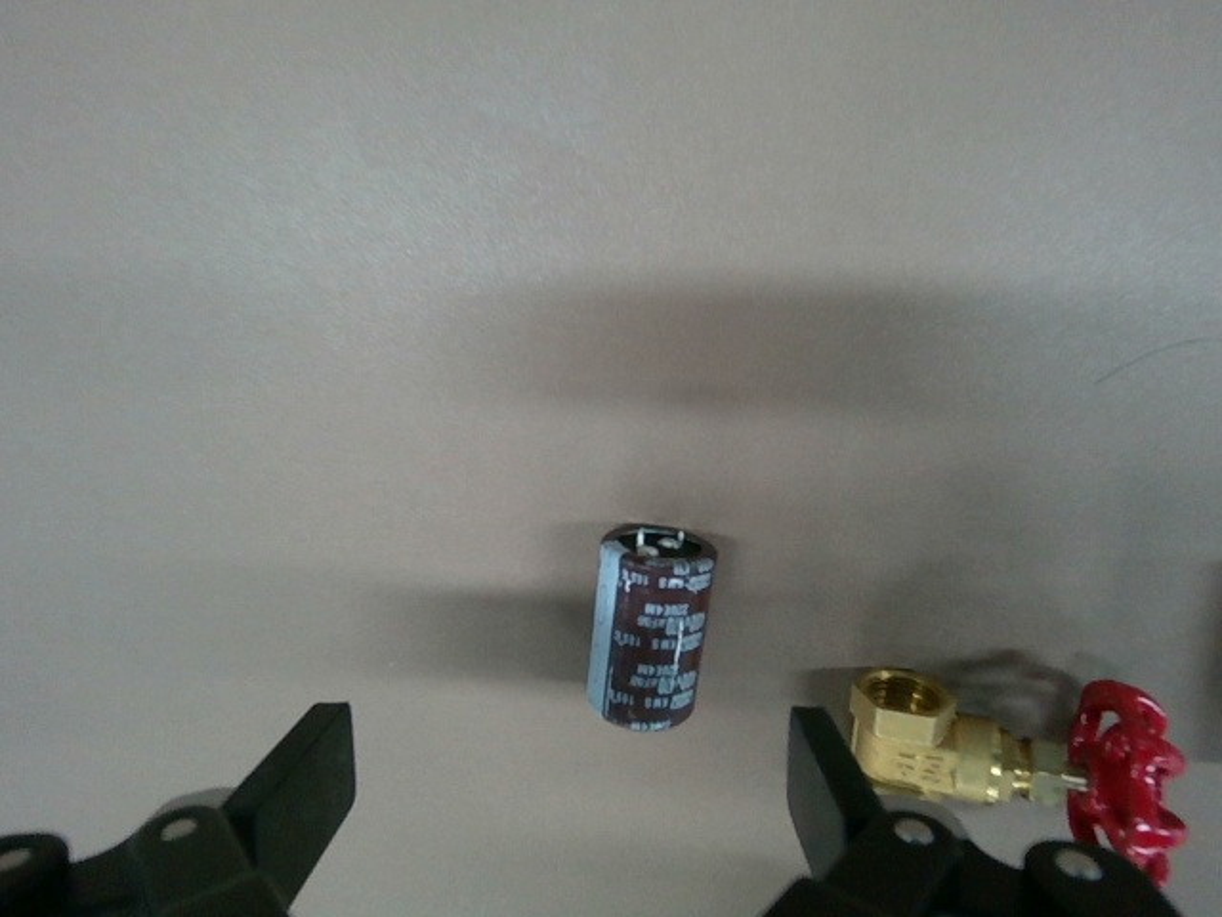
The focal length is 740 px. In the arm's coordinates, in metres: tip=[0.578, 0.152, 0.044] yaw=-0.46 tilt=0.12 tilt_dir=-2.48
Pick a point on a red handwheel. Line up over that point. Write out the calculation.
Red handwheel: at (1131, 780)
Going straight down, the gripper lands at: (583, 680)
Offset right in the picture ~ 0.127 m
Offset up in the picture ~ -0.014 m
Picture right, in the arm's axes = (cos(yaw), sin(yaw)) = (cos(-0.46), sin(-0.46)) = (0.896, -0.444)
Picture up, in the arm's axes = (-sin(yaw), cos(yaw)) = (0.444, 0.896)
Move = offset right * picture right + offset up * picture up = 0.127 * (0.896, -0.444) + (-0.014) * (0.444, 0.896) = (0.108, -0.069) m
Target = tip + move = (0.578, 0.152) + (0.108, -0.069) = (0.686, 0.083) m
Distance to move = sqrt(0.108**2 + (-0.069)**2) = 0.128 m
Lined up before the move (within 0.02 m)? 0.128 >= 0.02, so no
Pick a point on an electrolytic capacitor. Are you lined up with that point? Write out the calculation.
Electrolytic capacitor: at (653, 627)
Going straight down, the gripper lands at: (583, 680)
Offset right in the picture ~ 0.019 m
Offset up in the picture ~ 0.018 m
Picture right, in the arm's axes = (cos(yaw), sin(yaw)) = (cos(-0.46), sin(-0.46)) = (0.896, -0.444)
Picture up, in the arm's axes = (-sin(yaw), cos(yaw)) = (0.444, 0.896)
Move = offset right * picture right + offset up * picture up = 0.019 * (0.896, -0.444) + 0.018 * (0.444, 0.896) = (0.025, 0.008) m
Target = tip + move = (0.578, 0.152) + (0.025, 0.008) = (0.603, 0.160) m
Distance to move = sqrt(0.025**2 + 0.008**2) = 0.026 m
Lined up (within 0.02 m)? 0.026 >= 0.02, so no
